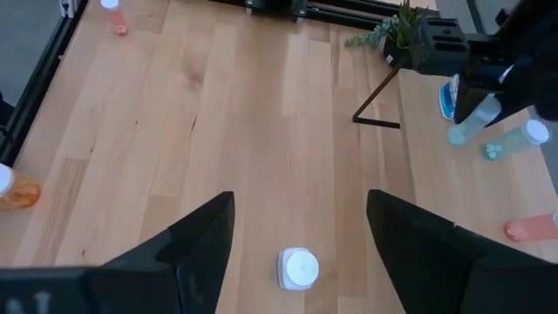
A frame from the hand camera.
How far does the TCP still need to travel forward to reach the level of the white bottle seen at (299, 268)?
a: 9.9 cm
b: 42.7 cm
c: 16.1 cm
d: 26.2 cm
c
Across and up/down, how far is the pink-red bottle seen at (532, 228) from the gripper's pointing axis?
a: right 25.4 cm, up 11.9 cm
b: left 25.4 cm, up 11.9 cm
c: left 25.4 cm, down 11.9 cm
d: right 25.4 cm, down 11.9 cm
d
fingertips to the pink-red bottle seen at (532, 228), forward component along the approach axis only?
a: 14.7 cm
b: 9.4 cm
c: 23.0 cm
a
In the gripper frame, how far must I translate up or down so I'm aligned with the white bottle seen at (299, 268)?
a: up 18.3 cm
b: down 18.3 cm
b
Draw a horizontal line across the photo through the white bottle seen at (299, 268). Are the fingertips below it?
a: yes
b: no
b
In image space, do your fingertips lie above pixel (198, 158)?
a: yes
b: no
b
